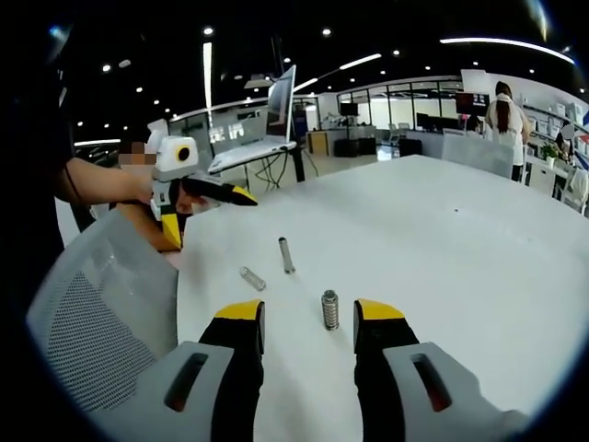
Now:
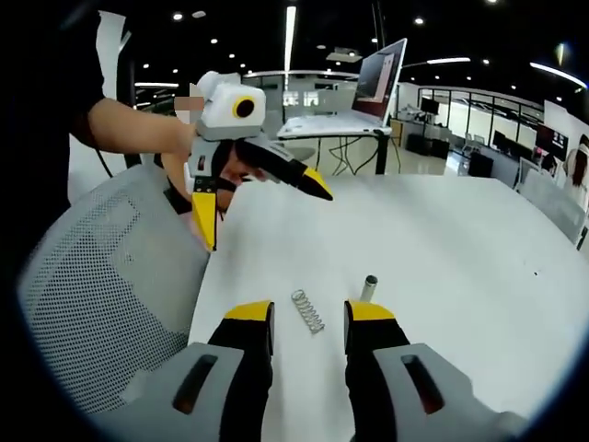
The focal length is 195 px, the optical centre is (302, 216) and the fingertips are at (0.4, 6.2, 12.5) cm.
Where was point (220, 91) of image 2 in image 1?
[164, 144]
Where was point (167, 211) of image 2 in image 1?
[140, 241]
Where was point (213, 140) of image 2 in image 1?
[166, 181]
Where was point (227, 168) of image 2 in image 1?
[179, 202]
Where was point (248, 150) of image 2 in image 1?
[189, 185]
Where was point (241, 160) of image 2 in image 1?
[188, 194]
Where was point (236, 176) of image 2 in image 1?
[187, 207]
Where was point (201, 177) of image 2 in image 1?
[164, 206]
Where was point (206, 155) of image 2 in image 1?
[164, 191]
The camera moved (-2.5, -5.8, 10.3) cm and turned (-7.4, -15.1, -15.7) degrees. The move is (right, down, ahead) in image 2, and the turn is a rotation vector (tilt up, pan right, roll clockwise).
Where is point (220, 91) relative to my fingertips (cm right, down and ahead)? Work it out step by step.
Same point in image 1: (164, 144)
Lens distortion: too large to triangulate
Depth ≈ 15.6 cm
Right of the camera ≈ -8.4 cm
Down from the camera ≈ -12.7 cm
From the fingertips = (right, down, depth) − fingertips = (-8.4, -12.7, 15.6) − (0.4, 6.2, 12.5) = (-8.8, -18.9, 3.1) cm
Between the fingers? no
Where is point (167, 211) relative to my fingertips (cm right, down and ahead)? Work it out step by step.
Same point in image 1: (140, 241)
Lens distortion: too large to triangulate
Depth ≈ 21.8 cm
Right of the camera ≈ -18.4 cm
Down from the camera ≈ -0.7 cm
From the fingertips = (right, down, depth) − fingertips = (-18.4, -0.7, 21.8) − (0.4, 6.2, 12.5) = (-18.8, -6.9, 9.3) cm
Between the fingers? no
